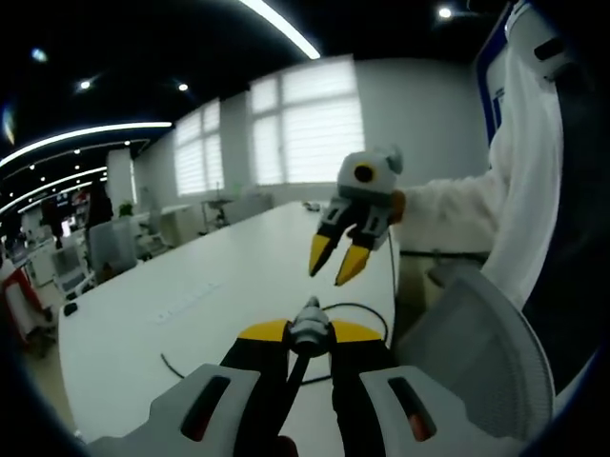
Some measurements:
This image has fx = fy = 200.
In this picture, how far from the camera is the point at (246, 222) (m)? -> 1.526
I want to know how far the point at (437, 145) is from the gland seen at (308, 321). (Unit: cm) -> 251.5
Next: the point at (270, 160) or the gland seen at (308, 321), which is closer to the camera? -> gland seen at (308, 321)
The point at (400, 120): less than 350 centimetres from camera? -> Yes
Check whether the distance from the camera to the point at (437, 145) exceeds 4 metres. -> No
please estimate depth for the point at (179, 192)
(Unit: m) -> 3.714
